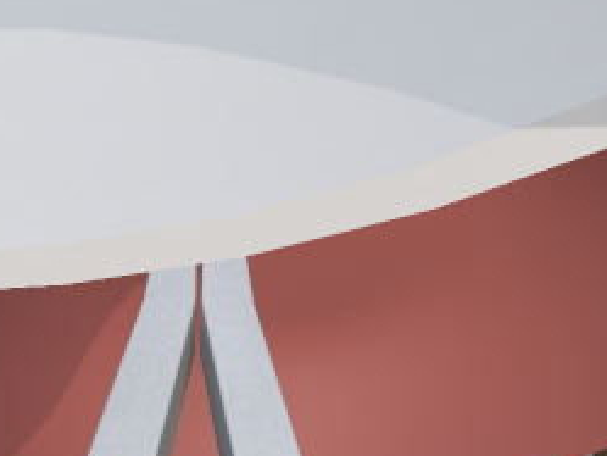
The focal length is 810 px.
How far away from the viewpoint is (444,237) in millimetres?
200

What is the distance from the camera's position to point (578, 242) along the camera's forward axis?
0.629 feet

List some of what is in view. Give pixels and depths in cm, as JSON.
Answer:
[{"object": "bowl", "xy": [376, 340], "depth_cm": 23.6}]

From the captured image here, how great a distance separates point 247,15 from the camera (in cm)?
3.4

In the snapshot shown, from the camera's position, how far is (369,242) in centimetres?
19.7

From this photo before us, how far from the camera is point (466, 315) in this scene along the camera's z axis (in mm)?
225

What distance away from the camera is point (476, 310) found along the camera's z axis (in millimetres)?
223

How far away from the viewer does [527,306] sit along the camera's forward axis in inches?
8.48

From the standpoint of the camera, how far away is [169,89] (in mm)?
33
